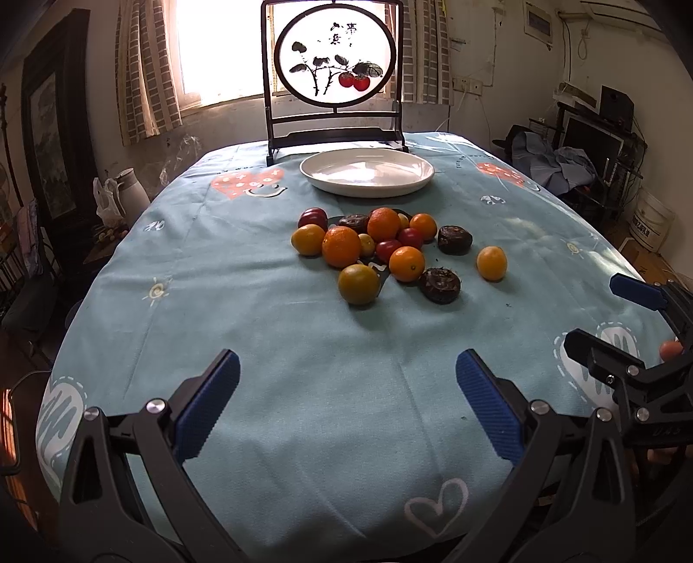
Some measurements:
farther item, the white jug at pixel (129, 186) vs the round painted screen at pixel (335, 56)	white jug
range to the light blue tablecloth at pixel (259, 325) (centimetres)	24
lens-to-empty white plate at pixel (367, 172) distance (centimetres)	51
